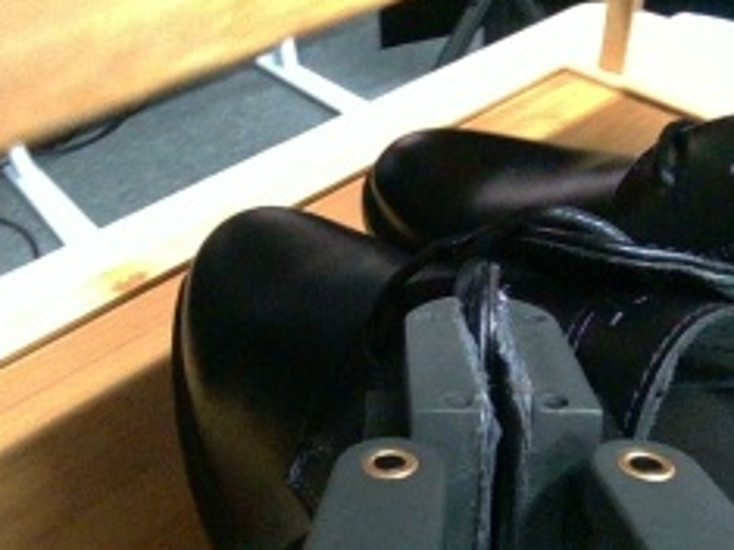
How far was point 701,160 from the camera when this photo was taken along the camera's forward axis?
0.542ft

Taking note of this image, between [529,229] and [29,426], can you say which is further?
[29,426]

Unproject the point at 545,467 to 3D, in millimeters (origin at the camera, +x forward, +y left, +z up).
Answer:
(74, -20, -22)

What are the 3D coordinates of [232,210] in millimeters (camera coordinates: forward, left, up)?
(340, 65, 31)

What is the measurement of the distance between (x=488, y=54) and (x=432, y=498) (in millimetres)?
413

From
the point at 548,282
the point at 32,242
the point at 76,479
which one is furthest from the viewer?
the point at 32,242

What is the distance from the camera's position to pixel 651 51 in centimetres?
41.8

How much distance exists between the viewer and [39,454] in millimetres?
248

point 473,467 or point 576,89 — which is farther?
point 576,89

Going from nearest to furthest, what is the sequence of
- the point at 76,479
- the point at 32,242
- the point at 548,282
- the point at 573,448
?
the point at 573,448
the point at 548,282
the point at 76,479
the point at 32,242

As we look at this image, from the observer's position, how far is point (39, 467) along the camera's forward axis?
0.244 metres

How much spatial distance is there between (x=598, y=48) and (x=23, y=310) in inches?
14.07

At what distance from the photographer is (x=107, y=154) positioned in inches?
74.08

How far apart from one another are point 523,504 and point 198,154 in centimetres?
184.2

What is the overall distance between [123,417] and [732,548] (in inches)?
9.29

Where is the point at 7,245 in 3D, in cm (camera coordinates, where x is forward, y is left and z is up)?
(165.9, 84.0, 6.7)

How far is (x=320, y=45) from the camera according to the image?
212.4 cm

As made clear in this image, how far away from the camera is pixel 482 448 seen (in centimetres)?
7.5

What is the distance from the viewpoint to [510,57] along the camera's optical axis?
430mm

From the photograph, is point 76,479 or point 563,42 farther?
point 563,42

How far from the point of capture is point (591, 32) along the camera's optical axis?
0.444m

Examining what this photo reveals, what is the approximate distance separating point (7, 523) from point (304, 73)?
1.884m
